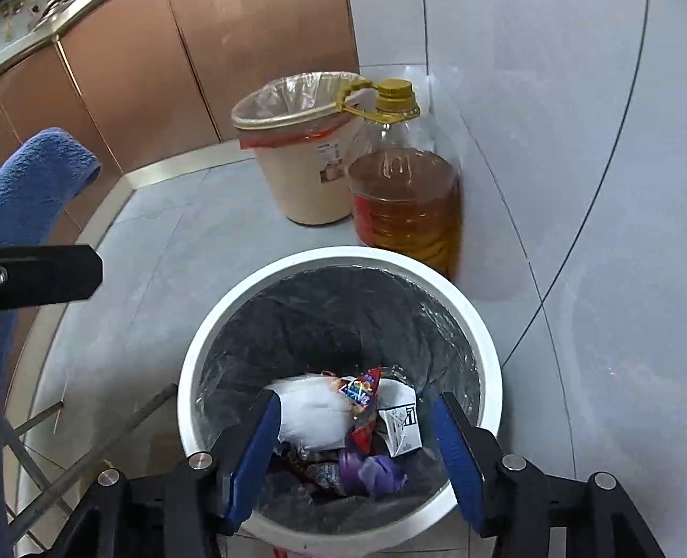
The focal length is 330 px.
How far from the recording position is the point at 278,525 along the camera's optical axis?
0.16 m

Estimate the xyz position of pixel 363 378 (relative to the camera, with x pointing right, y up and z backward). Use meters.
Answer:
(0.021, -0.104, -0.332)

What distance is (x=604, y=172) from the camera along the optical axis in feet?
0.36

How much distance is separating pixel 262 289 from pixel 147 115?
36.99 inches

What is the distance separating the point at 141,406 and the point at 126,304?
0.30m

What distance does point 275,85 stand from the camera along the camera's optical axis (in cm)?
63.6

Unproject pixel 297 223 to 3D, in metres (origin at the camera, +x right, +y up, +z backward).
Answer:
(-0.107, 0.129, -0.747)

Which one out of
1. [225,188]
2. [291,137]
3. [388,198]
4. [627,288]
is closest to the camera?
[627,288]

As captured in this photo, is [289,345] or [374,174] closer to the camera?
[289,345]

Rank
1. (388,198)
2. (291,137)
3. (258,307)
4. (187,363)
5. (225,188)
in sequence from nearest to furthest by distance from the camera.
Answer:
(187,363) → (258,307) → (388,198) → (291,137) → (225,188)

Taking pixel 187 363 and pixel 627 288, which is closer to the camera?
pixel 627 288

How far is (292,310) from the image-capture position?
321mm

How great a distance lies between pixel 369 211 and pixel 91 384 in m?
0.71

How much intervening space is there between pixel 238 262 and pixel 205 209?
0.908ft

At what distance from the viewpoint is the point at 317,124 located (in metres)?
0.50

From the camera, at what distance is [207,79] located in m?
0.75

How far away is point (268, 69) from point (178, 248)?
53.8 cm

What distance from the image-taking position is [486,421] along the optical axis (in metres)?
0.19

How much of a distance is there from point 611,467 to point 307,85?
0.79 meters

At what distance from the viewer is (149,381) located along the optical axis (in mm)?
550

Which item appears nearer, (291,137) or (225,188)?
(291,137)

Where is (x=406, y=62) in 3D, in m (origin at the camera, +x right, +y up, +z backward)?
(0.123, 0.456, -0.567)

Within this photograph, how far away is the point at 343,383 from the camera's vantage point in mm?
314
